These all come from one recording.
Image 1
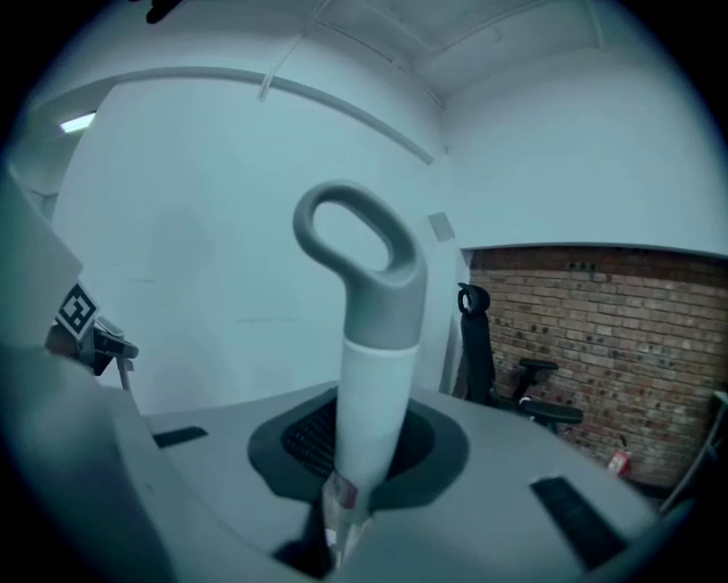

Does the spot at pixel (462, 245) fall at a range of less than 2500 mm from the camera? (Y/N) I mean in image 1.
Y
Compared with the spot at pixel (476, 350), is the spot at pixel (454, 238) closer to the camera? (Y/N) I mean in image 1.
N
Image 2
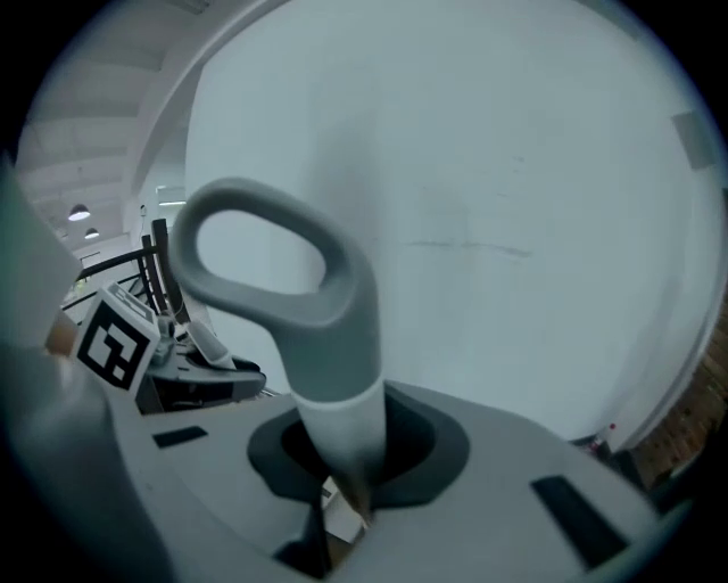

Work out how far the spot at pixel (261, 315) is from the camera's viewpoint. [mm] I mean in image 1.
654
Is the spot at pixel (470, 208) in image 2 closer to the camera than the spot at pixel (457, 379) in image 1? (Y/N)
Y
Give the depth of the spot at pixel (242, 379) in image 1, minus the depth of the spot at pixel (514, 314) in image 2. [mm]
275
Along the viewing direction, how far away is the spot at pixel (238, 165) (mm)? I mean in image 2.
433
